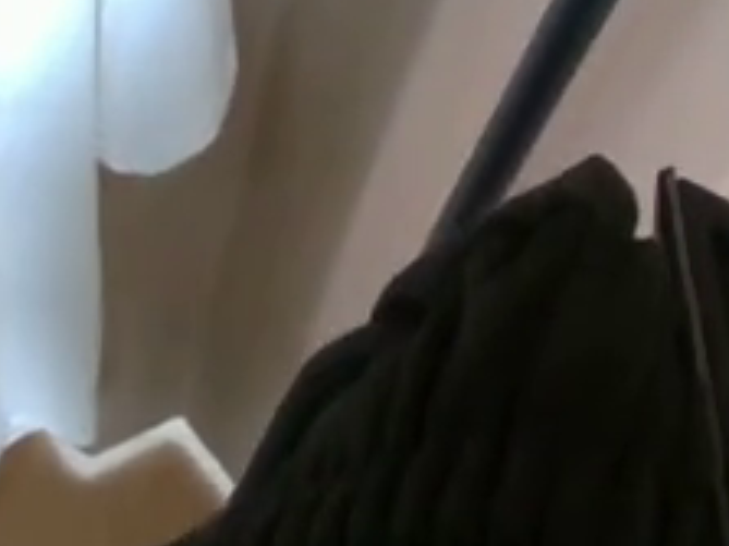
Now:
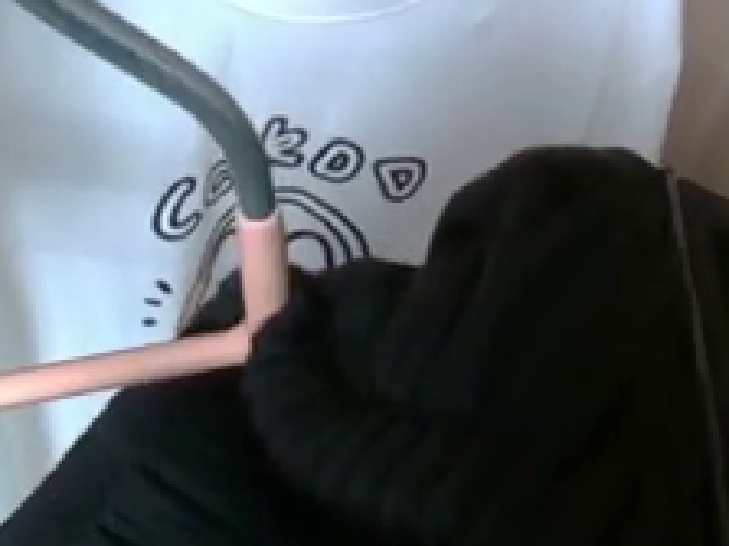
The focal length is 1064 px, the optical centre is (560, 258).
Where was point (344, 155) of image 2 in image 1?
out of view
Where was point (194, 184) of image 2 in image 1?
out of view
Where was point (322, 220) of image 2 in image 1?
out of view
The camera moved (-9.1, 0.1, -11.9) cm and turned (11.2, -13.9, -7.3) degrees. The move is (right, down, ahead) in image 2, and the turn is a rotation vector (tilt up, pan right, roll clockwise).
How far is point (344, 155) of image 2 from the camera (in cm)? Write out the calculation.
Match in image 1: out of view, so can't triangulate
Depth by eye ≈ 61.8 cm
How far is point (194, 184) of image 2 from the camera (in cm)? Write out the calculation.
Match in image 1: out of view, so can't triangulate
Depth by eye ≈ 57.1 cm
